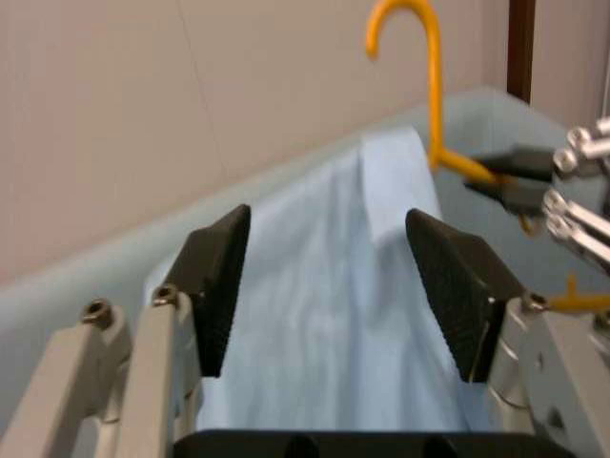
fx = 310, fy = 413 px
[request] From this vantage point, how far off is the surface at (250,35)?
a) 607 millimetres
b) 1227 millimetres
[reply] a
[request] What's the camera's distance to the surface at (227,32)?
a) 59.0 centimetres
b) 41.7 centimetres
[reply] a
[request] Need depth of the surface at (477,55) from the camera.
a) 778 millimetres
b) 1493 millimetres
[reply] a
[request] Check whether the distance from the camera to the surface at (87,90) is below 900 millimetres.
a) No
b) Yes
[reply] b
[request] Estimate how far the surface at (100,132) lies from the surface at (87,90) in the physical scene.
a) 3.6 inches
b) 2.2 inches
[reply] b
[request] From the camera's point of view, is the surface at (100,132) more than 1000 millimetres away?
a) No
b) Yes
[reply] a
